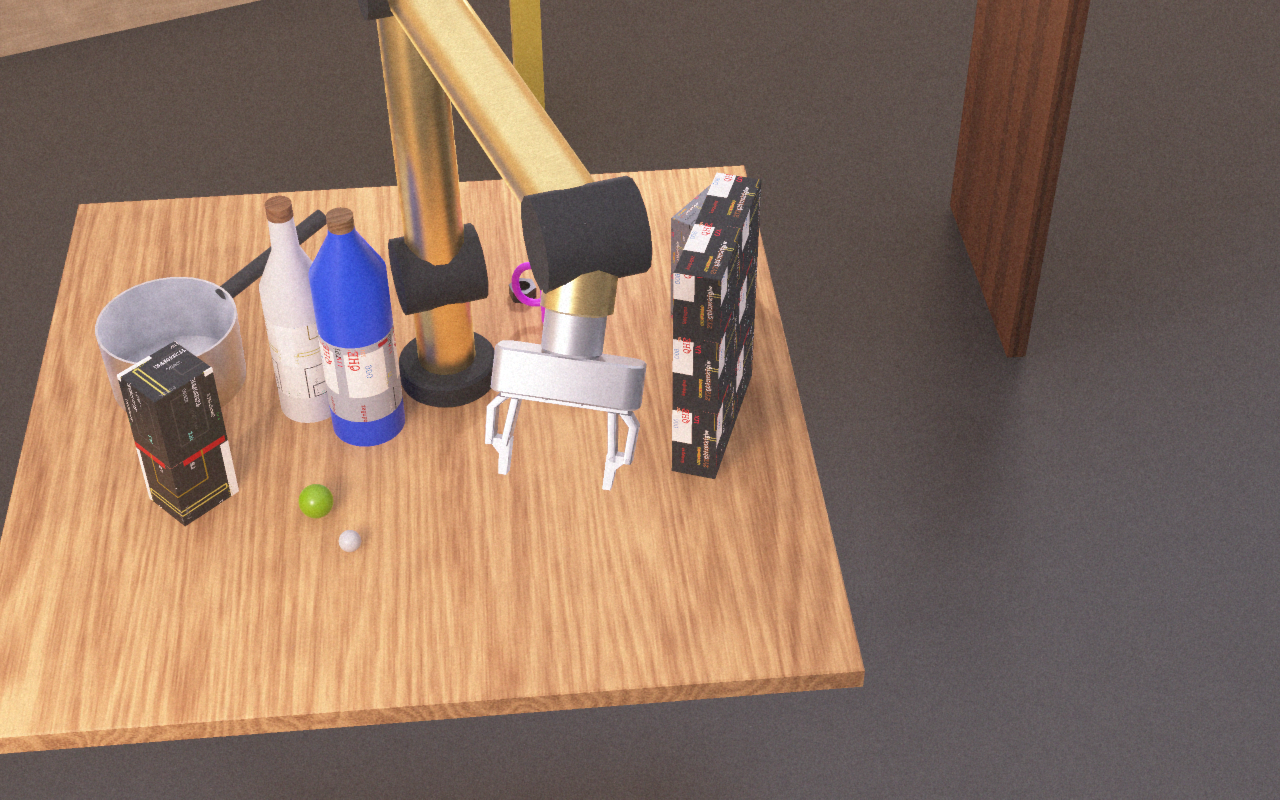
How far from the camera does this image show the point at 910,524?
121.09 inches

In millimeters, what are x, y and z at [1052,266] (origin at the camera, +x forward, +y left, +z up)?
(3603, -824, 267)

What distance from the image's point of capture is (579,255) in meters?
1.63

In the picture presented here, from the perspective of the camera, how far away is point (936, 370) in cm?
337.1

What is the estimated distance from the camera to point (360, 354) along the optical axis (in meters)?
2.07

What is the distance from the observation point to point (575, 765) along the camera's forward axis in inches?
106.60

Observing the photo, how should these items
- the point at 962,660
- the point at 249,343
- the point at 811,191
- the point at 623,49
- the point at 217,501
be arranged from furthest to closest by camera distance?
the point at 623,49
the point at 811,191
the point at 962,660
the point at 249,343
the point at 217,501

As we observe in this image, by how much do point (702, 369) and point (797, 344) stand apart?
1434mm

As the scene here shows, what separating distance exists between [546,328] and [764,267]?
2.613 feet

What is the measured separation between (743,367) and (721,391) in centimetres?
13.5

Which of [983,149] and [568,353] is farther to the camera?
[983,149]

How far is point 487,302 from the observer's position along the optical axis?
237.2 cm

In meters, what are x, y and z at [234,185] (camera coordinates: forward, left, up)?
(3.824, 0.860, 0.455)

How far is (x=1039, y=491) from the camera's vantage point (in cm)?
313.3

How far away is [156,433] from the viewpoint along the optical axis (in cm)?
198.3

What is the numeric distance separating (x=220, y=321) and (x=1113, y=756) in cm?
146.2

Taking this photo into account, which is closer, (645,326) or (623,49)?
(645,326)

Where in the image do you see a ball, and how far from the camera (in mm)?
(349,541), 2024 mm
